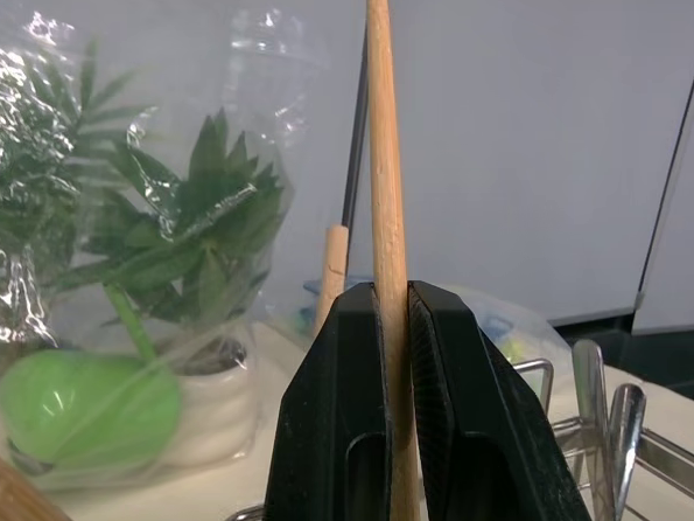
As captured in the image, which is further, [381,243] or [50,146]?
[50,146]

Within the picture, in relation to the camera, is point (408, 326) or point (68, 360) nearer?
point (408, 326)

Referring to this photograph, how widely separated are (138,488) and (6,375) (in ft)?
0.41

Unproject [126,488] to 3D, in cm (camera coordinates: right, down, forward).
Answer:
(-15.2, 15.8, 31.6)

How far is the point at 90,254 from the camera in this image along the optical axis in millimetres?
247

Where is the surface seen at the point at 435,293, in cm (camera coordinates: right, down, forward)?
(1.6, 0.6, 8.4)

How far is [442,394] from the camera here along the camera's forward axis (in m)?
0.06

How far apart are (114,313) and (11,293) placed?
0.177 ft

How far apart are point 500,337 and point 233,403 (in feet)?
0.94

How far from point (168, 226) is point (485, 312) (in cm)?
39.2

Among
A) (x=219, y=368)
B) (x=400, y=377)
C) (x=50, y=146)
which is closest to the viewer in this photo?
(x=400, y=377)

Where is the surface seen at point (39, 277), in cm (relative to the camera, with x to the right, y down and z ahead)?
(-16.6, 0.9, 24.6)

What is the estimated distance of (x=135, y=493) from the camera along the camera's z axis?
31.5 centimetres

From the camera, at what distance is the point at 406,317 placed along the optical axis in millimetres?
89

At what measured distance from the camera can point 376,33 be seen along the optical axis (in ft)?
0.36

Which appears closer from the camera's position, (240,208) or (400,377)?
(400,377)

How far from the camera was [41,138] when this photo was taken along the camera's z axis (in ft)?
0.79

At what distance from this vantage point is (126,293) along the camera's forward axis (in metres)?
0.25

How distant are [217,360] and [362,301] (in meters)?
0.28

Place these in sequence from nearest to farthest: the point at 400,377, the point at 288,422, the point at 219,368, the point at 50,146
the point at 288,422
the point at 400,377
the point at 50,146
the point at 219,368

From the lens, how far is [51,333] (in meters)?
0.25

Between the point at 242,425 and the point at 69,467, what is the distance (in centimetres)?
13.4

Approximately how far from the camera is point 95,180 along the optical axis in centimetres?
24.4
